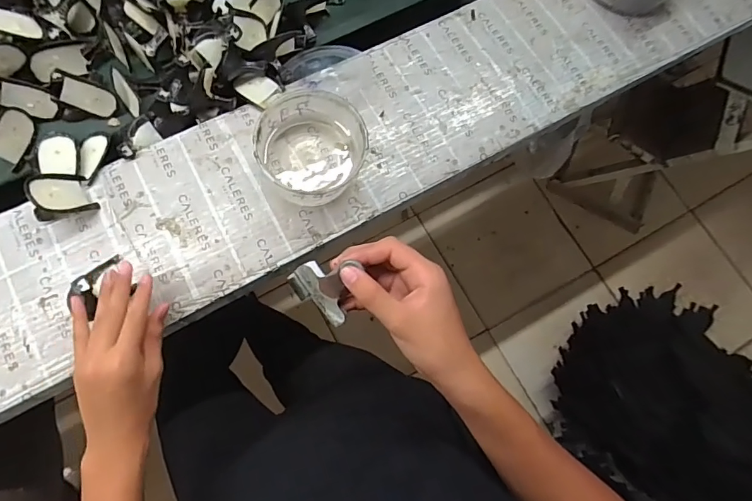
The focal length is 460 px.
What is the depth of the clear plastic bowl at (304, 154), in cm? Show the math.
Opposite edges: (310, 88), (310, 207)
True size ~ 13.1 cm
Size in the image = 207 - 88 = 119 px
Depth = focal length * true size / size in the image = 460 * 13.1 / 119 = 50.6 cm
